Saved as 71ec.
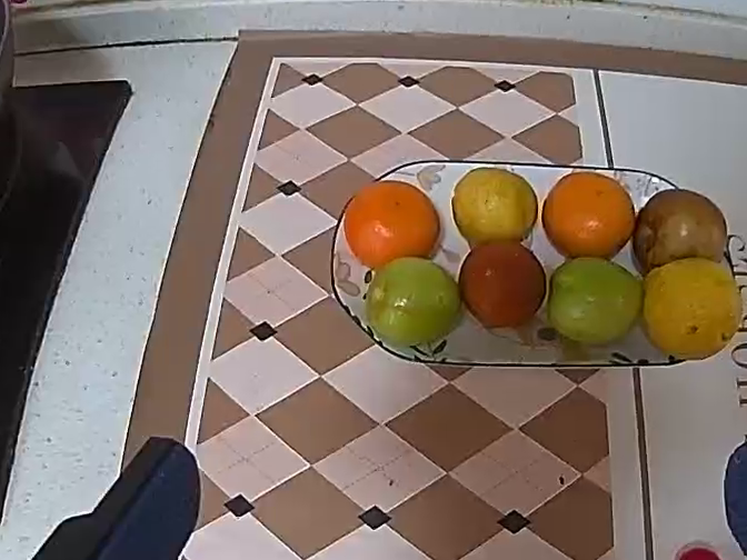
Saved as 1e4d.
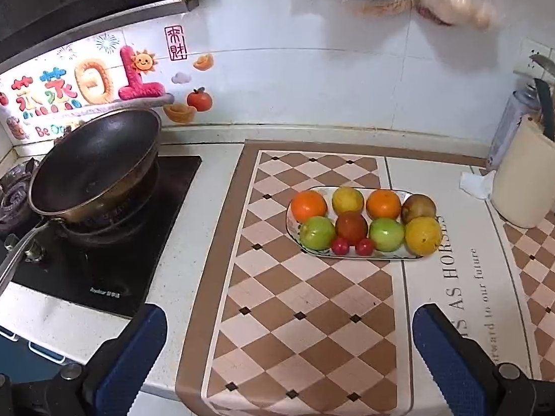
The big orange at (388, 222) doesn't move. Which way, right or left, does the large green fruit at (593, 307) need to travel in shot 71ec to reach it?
Left.
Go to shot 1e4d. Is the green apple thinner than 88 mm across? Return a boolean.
True
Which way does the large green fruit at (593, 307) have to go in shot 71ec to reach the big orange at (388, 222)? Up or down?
Up.
